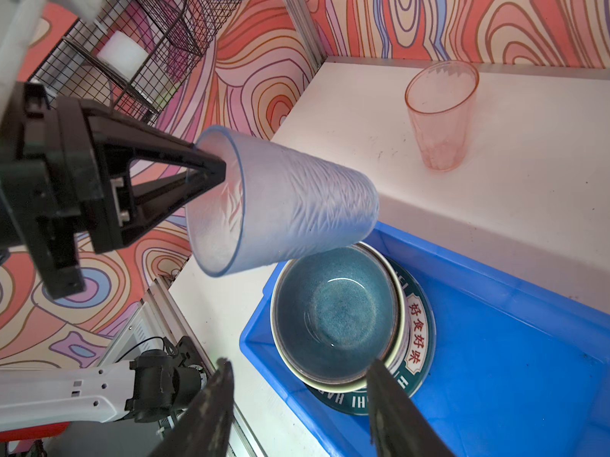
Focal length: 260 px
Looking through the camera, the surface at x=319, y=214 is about 17.2 cm away.
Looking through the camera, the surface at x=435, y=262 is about 31.2 cm away.
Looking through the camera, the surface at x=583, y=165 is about 34.5 cm away.
